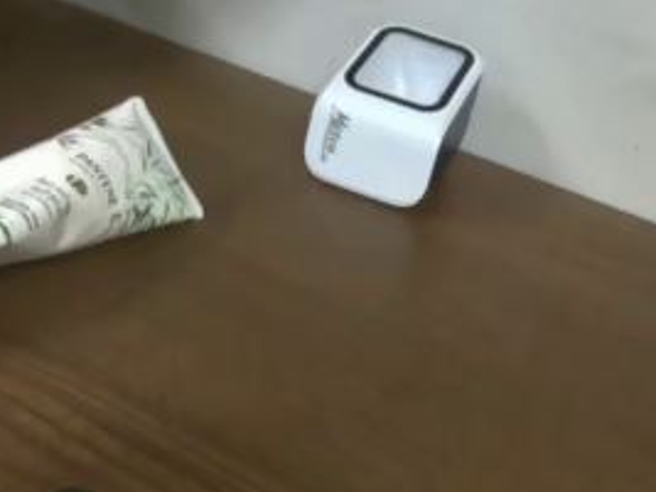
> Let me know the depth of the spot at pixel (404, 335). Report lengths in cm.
42.7 cm
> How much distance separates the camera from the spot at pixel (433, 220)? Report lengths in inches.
21.5 in
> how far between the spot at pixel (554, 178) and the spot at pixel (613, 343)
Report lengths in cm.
21.4 cm
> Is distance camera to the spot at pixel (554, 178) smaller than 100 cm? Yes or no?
yes
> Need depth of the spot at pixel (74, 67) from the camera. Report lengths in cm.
67.2 cm
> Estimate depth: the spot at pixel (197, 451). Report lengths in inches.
13.4 in
